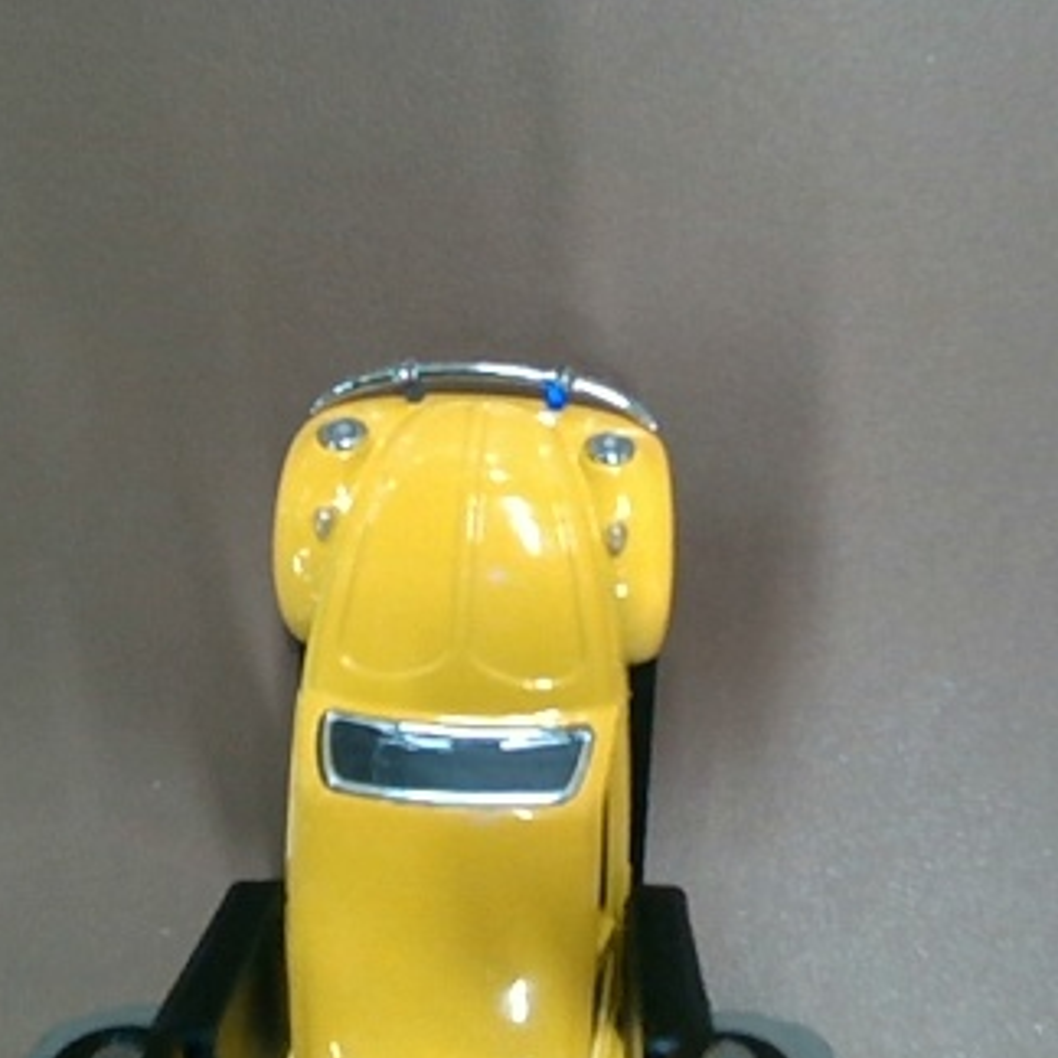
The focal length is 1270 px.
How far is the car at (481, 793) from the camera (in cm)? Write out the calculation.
Physical size ≈ 3.7 cm
Opposite edges: (288, 793), (631, 793)
Size in the image = 631 − 288 = 343 px
Depth = focal length × physical size / size in the image = 1270 × 3.7 / 343 = 13.7 cm
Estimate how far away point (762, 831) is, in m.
0.169
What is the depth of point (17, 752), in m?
0.174
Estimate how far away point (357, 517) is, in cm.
13.4
